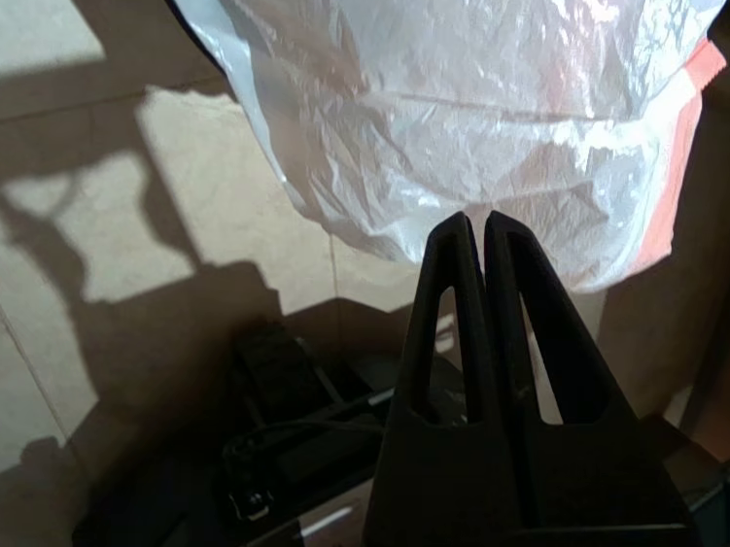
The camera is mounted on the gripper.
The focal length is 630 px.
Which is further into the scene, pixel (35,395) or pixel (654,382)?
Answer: pixel (654,382)
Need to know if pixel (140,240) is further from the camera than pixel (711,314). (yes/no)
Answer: no
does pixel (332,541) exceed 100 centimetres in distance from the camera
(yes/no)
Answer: no
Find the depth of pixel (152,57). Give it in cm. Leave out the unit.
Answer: 52.2
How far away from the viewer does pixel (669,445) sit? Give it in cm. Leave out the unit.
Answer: 139.7
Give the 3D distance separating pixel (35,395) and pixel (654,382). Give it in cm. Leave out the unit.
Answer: 117.7
